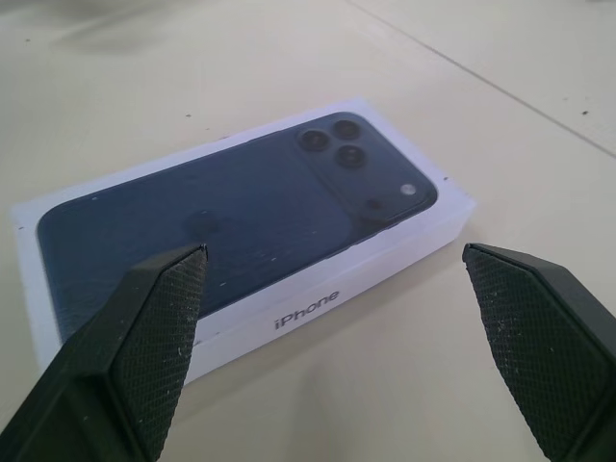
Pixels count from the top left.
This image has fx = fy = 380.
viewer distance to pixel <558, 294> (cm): 7
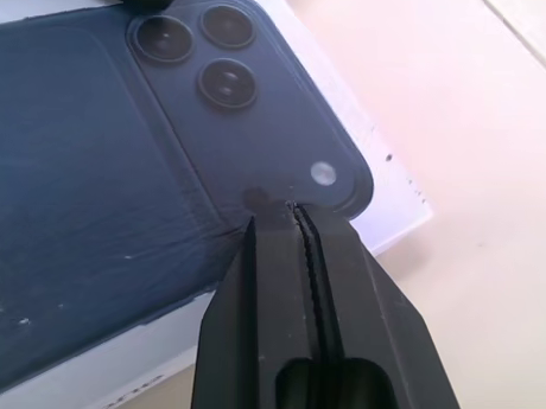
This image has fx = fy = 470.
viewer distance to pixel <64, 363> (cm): 8
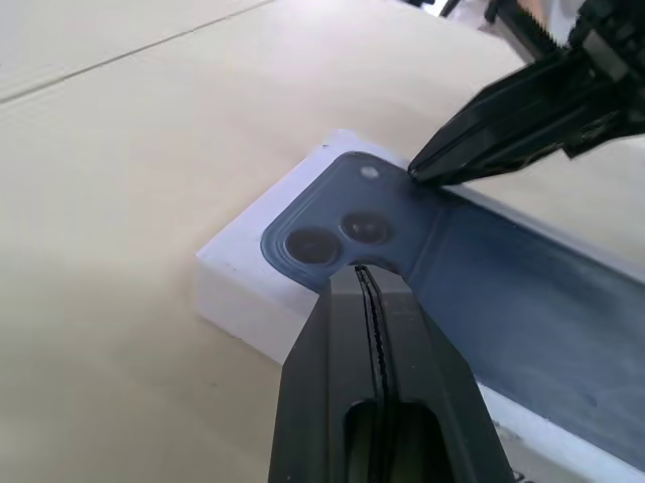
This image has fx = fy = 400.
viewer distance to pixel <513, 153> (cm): 14
